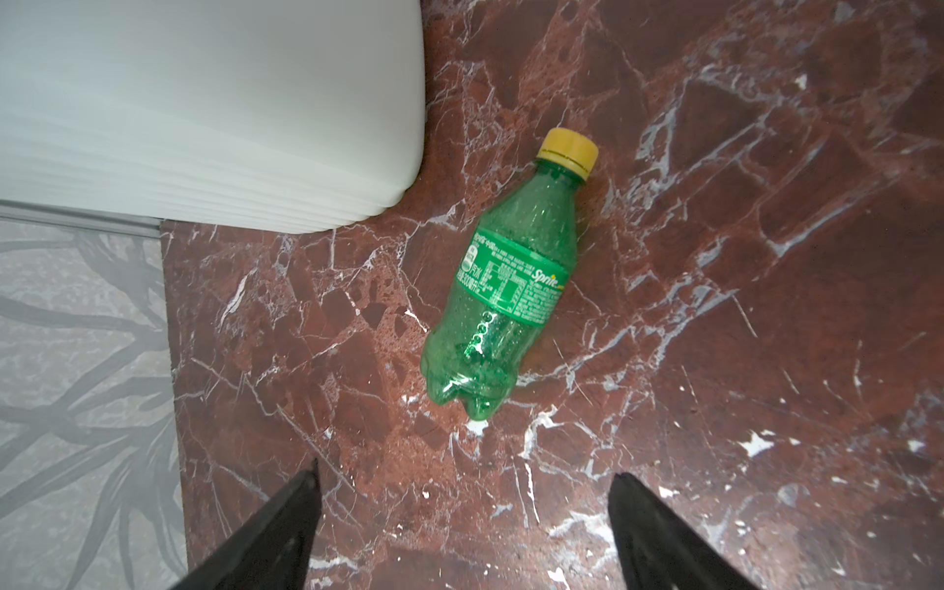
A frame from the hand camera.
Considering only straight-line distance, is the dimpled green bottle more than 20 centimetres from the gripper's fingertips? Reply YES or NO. NO.
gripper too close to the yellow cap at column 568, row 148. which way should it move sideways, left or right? Left.
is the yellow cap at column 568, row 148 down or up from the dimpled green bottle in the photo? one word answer Up.
